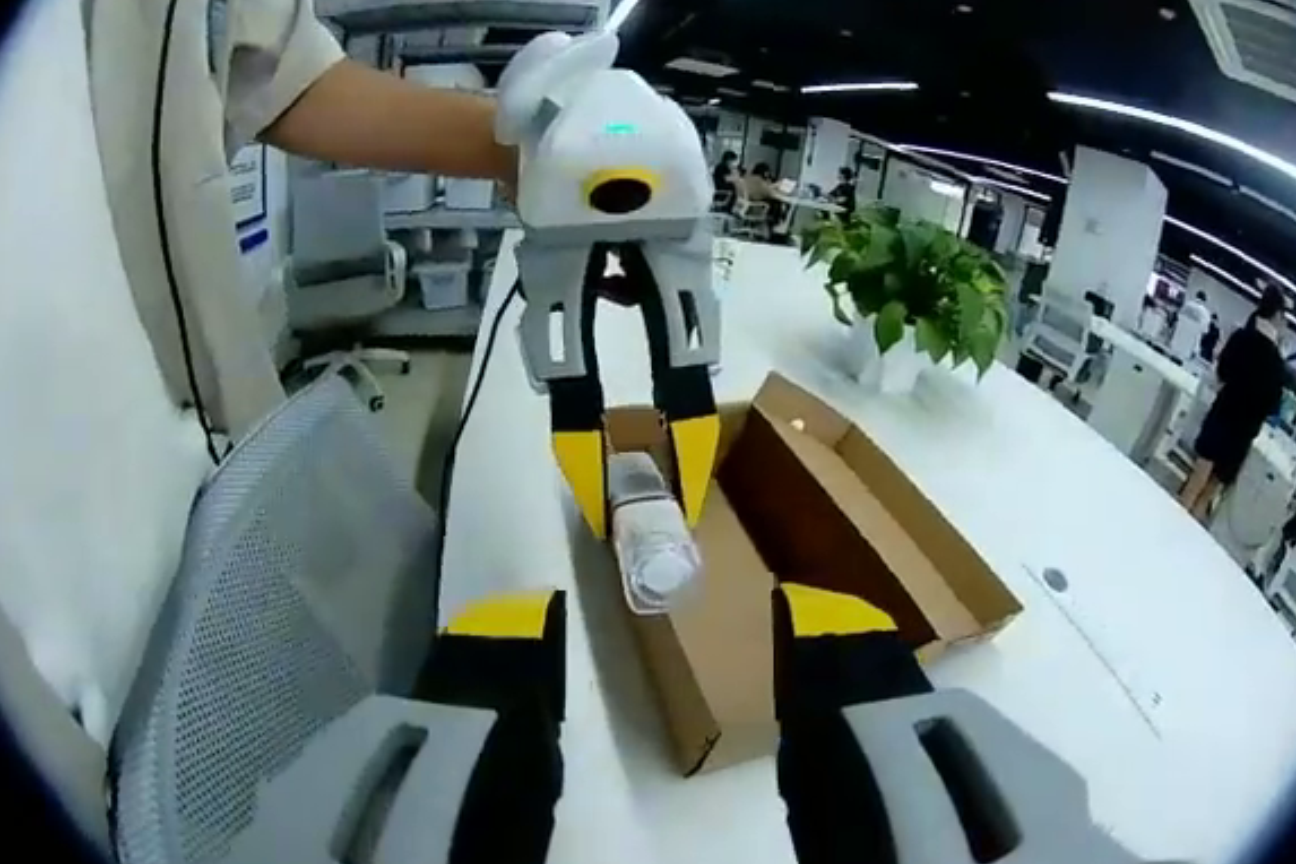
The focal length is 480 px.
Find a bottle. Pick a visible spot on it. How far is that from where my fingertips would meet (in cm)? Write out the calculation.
Where the fingertips would meet: at (706, 576), depth ≈ 12.8 cm
Bottle: at (657, 555), depth ≈ 15.0 cm
Ahead = object depth − fingertip depth = 15.0 − 12.8 = 2.2 cm
Right of the fingertips ≈ -1.5 cm
Down from the fingertips ≈ 0.2 cm
Straight-line distance = √(ahead² + right² + down²) = √(2.2² + (-1.5)² + 0.2²) = 2.7 cm
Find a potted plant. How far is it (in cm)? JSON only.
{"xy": [928, 295], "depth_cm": 61.8}
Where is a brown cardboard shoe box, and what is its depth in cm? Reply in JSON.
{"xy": [808, 505], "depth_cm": 36.5}
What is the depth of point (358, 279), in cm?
177.9
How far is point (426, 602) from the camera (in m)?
0.33
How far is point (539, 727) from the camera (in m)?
0.06
